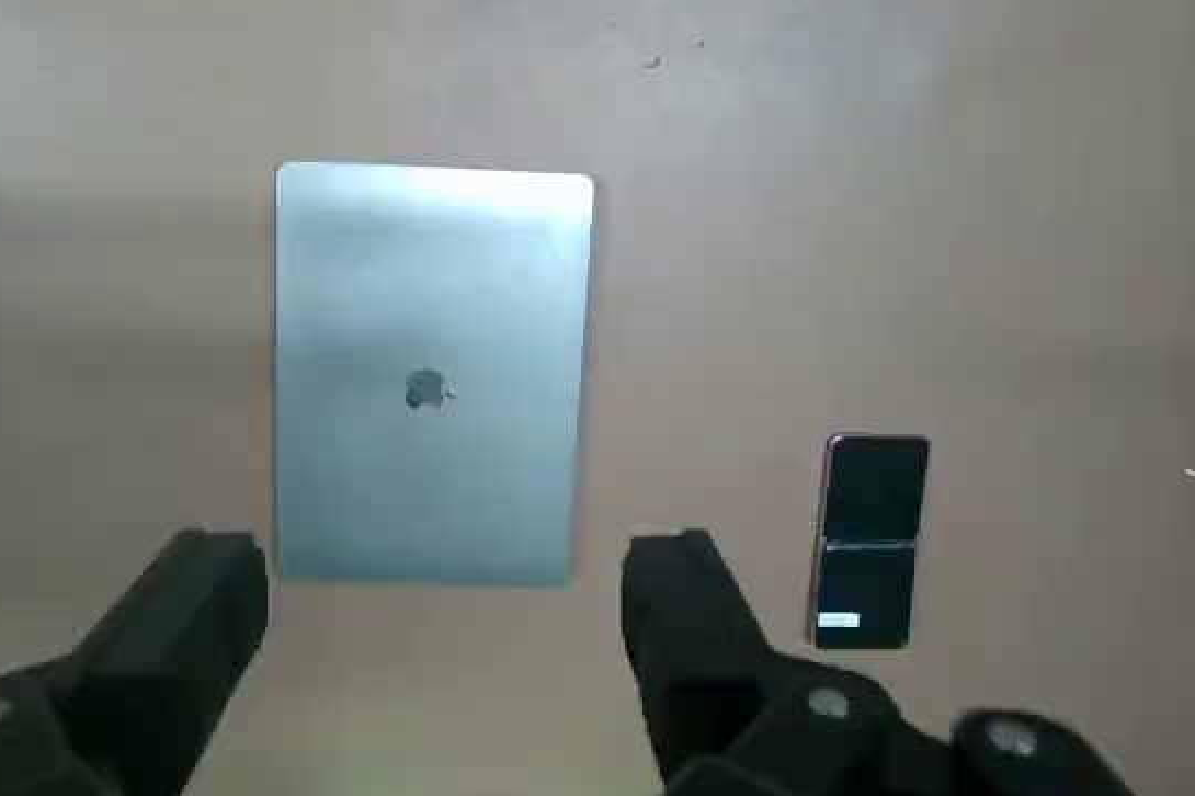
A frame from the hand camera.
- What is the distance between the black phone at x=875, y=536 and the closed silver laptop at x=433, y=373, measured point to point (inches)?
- 13.8 inches
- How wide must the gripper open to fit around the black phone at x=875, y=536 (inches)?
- 2.9 inches
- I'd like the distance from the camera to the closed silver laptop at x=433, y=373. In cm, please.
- 59.7 centimeters
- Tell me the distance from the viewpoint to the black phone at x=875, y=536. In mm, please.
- 625 millimeters
